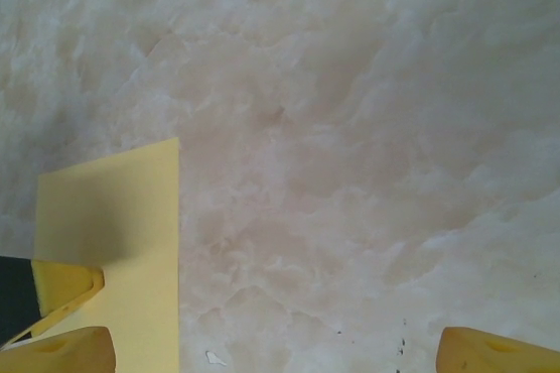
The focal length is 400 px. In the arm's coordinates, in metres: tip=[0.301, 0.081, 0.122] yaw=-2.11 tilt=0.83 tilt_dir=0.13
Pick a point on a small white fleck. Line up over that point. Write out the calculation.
Small white fleck: pixel (215, 357)
Spot straight below the gripper: (409, 305)
Error right in the image ≈ -0.120 m
Error up in the image ≈ -0.037 m
Image right, in the arm's axes = (cos(yaw), sin(yaw)) = (cos(-2.11), sin(-2.11)) = (-0.513, -0.858)
Image up, in the arm's axes = (-sin(yaw), cos(yaw)) = (0.858, -0.513)
Move = error right * image right + error up * image up = -0.120 * (-0.513, -0.858) + (-0.037) * (0.858, -0.513) = (0.030, 0.122) m
Goal = tip + move = (0.301, 0.081) + (0.030, 0.122) = (0.331, 0.203) m
Distance to move = sqrt(0.030^2 + 0.122^2) = 0.126 m
Lined up already (within 0.02 m)? 0.126 >= 0.02, so no
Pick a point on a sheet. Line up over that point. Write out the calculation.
Sheet: pixel (123, 254)
Spot straight below the gripper: (409, 305)
Error right in the image ≈ -0.212 m
Error up in the image ≈ 0.028 m
Image right, in the arm's axes = (cos(yaw), sin(yaw)) = (cos(-2.11), sin(-2.11)) = (-0.513, -0.858)
Image up, in the arm's axes = (-sin(yaw), cos(yaw)) = (0.858, -0.513)
Move = error right * image right + error up * image up = -0.212 * (-0.513, -0.858) + 0.028 * (0.858, -0.513) = (0.133, 0.168) m
Goal = tip + move = (0.301, 0.081) + (0.133, 0.168) = (0.434, 0.249) m
Distance to move = sqrt(0.133^2 + 0.168^2) = 0.214 m
Lined up already (within 0.02 m)? 0.214 >= 0.02, so no
